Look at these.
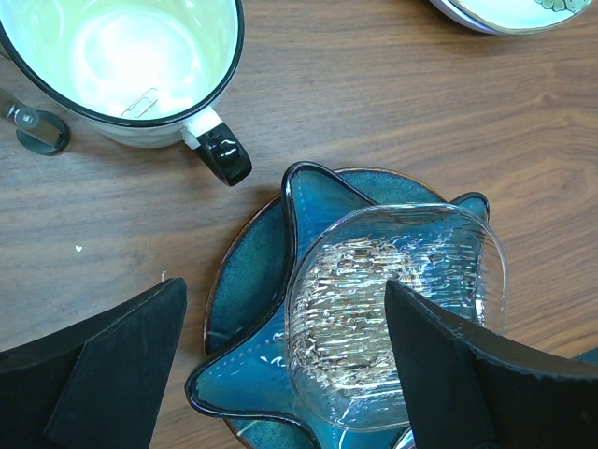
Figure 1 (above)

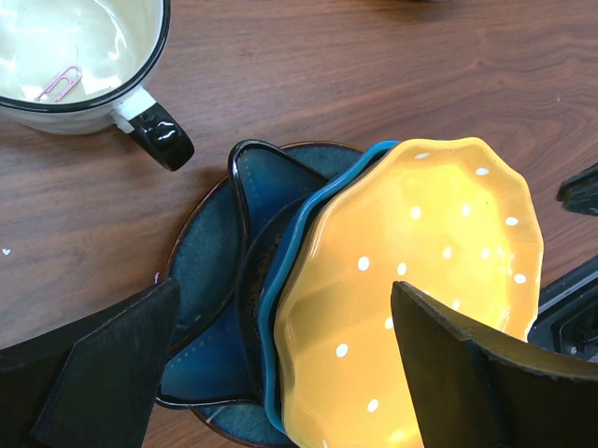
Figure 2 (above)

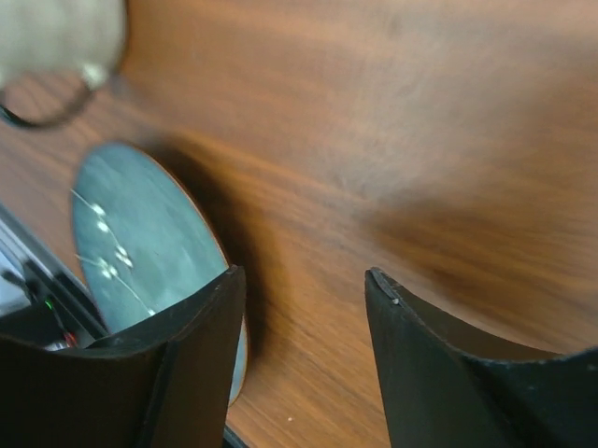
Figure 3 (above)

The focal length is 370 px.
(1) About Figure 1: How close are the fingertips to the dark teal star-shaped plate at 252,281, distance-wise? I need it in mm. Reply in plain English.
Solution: About 78 mm straight-line.
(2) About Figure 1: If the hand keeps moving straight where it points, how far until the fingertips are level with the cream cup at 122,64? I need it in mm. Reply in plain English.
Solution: 126 mm forward.
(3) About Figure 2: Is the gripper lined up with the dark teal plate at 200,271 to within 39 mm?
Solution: nope
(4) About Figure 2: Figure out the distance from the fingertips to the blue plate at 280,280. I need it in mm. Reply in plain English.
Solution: Around 13 mm to the blue plate at 280,280.
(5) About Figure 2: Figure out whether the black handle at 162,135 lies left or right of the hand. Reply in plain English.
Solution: The answer is left.
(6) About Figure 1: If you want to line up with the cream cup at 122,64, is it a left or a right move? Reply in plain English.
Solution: I'd say left.
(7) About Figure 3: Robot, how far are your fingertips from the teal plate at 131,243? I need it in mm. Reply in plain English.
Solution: 187 mm, roughly.
